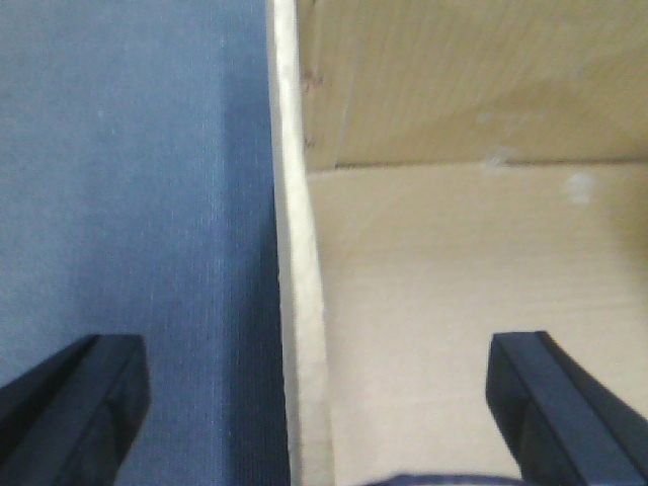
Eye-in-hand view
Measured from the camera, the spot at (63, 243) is 349 millimeters away.
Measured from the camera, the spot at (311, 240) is 101 millimeters away.
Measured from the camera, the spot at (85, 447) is 80 millimeters away.
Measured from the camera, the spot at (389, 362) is 303 millimeters away.
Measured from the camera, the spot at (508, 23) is 235 millimeters away.
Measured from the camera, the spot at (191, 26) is 460 millimeters away.
